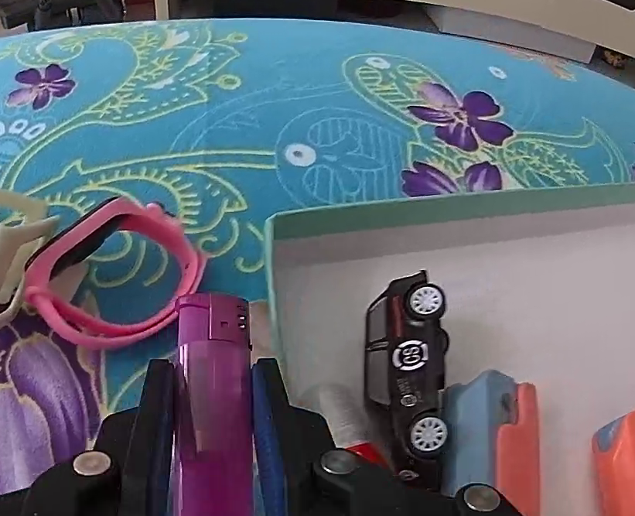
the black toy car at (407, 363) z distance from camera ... 13.9 centimeters
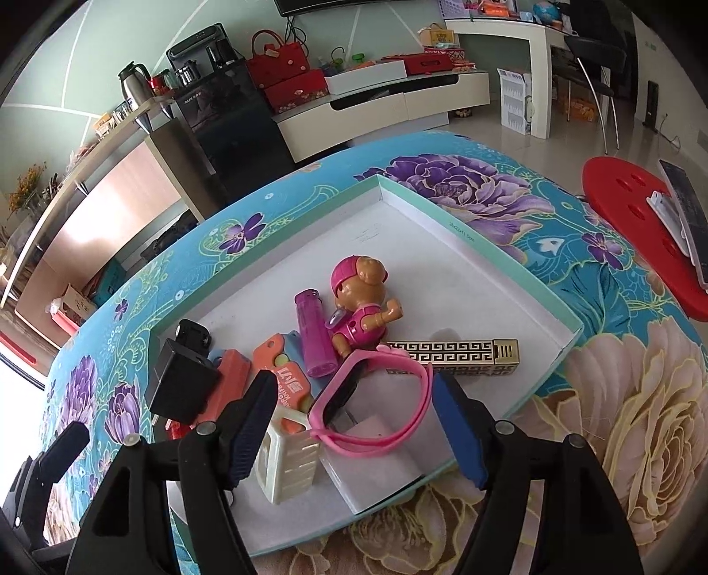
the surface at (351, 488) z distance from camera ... 11.2 centimeters
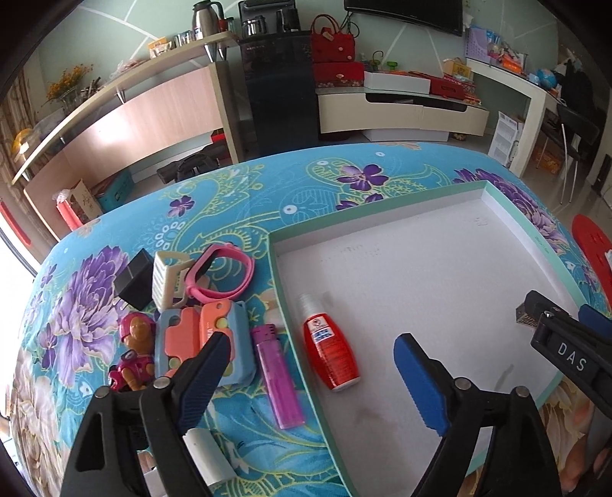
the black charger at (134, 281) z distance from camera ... 17.6 centimeters
